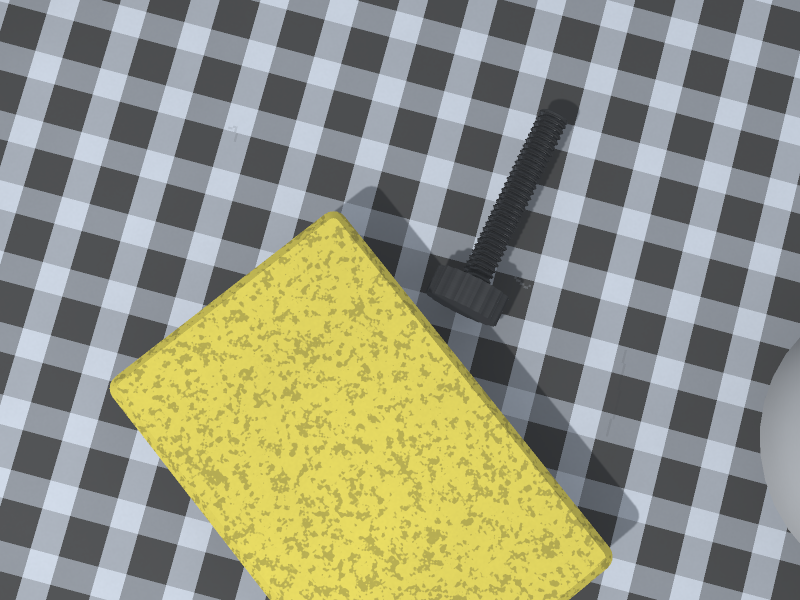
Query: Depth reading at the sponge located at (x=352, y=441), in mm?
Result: approximately 354 millimeters
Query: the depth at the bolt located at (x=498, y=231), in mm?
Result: approximately 375 millimeters
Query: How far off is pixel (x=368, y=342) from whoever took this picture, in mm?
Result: approximately 356 millimeters
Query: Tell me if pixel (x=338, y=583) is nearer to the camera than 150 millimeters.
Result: no
